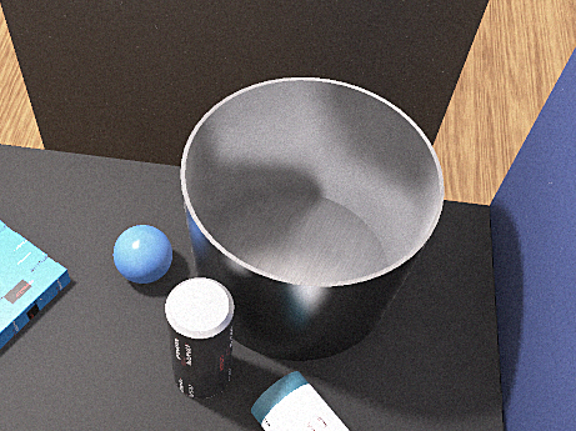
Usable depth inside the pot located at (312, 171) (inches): 6.1
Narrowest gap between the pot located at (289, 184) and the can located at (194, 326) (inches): 0.4
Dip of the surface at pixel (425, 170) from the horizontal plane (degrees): 87
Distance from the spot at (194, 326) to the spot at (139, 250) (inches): 6.0
